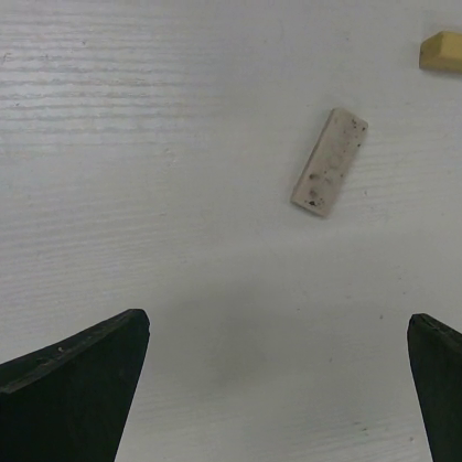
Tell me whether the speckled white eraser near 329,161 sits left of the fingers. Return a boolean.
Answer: false
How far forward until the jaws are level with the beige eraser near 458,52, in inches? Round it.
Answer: 6 inches from the fingertips.
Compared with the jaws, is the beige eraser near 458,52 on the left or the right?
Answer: The answer is right.
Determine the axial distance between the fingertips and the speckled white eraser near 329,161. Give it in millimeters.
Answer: Close to 102 millimeters.
